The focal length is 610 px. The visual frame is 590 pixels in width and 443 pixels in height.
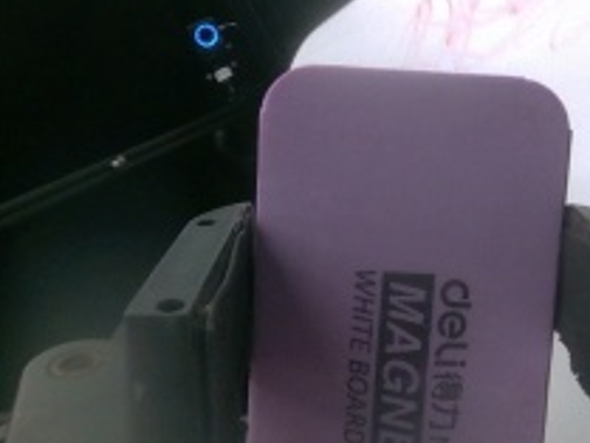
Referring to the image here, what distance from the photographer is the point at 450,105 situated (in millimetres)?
89

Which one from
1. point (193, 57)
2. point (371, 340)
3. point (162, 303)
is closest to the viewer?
point (162, 303)

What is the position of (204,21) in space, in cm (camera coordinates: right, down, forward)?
(-19.8, -44.7, 138.3)

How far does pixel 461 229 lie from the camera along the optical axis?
9.0 centimetres

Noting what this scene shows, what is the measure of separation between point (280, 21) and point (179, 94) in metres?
0.287

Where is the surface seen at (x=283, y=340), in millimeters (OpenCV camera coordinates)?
(-1, 18, 94)

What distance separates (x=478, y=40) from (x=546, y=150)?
0.173m

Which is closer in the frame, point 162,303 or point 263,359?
point 162,303

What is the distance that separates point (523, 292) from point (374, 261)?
0.023 m

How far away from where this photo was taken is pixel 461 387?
0.091 m

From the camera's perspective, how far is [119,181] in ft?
4.056

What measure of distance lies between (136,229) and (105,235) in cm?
6.2

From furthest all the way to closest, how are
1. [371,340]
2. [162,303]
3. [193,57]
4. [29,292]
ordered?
[193,57] > [29,292] > [371,340] > [162,303]

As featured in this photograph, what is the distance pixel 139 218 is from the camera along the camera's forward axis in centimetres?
125.3

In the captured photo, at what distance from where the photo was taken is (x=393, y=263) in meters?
0.091

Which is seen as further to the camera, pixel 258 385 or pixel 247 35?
pixel 247 35

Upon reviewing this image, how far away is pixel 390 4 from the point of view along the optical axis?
30.5cm

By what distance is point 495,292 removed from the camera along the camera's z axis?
0.295 ft

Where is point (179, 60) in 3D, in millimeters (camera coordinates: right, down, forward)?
(-246, -348, 1347)

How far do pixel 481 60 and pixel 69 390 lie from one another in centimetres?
21.9

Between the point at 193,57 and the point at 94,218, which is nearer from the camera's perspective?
the point at 94,218

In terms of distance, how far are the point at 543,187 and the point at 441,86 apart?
2.1cm

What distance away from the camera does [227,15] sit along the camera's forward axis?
1.398 metres
